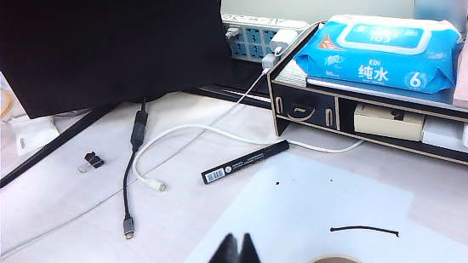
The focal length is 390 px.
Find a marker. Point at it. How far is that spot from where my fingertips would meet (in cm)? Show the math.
Where the fingertips would meet: pixel (241, 238), depth ~ 9.6 cm
Marker: pixel (225, 169), depth ~ 56.4 cm
Ahead = object depth - fingertip depth = 56.4 - 9.6 = 46.8 cm
Right of the fingertips ~ -6.6 cm
Down from the fingertips ~ 8.2 cm
Straight-line distance = sqrt(ahead**2 + right**2 + down**2) = sqrt(46.8**2 + (-6.6)**2 + 8.2**2) = 48.0 cm
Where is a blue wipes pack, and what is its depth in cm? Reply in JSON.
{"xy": [397, 53], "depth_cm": 48.7}
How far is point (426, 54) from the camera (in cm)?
47.6
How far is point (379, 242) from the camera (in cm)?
45.2
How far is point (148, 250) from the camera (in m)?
0.478
